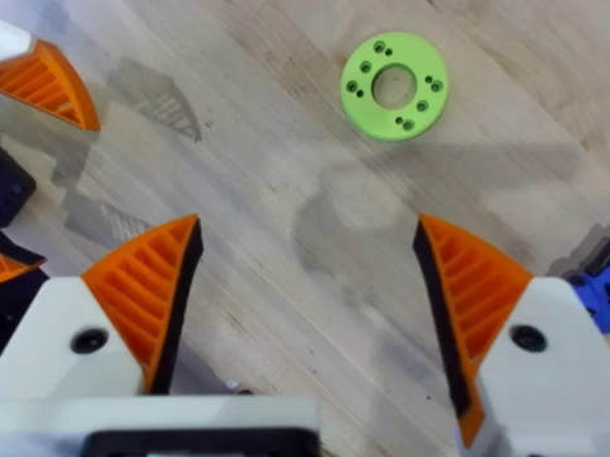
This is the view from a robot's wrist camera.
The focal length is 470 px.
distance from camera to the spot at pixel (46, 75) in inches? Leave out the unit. 10.8
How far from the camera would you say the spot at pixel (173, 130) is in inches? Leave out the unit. 17.7
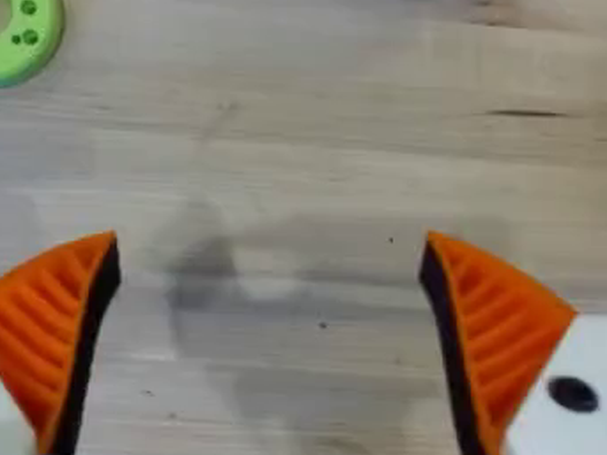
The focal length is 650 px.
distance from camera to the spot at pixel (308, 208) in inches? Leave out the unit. 17.0
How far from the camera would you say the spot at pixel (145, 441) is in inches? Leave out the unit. 16.4
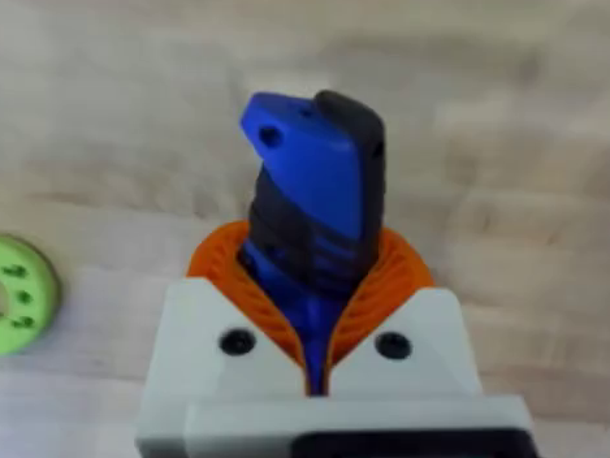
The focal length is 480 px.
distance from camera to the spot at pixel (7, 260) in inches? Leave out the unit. 13.4
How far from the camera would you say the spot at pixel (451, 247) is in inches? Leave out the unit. 14.7
